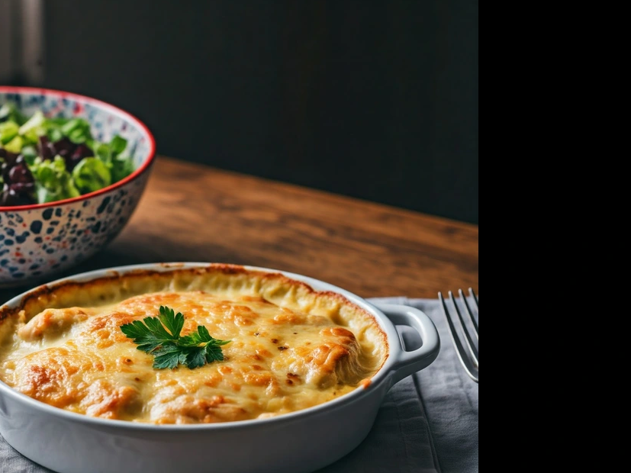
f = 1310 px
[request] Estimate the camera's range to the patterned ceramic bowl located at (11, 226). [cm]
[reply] 86.8
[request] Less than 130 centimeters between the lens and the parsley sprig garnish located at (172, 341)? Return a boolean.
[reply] true
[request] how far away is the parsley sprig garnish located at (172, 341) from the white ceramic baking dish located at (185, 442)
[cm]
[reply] 8.3
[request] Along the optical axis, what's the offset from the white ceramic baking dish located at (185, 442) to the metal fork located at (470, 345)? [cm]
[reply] 16.2
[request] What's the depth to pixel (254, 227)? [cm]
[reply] 105.2
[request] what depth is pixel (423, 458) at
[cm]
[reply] 72.5
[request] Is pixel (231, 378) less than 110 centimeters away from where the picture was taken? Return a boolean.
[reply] true
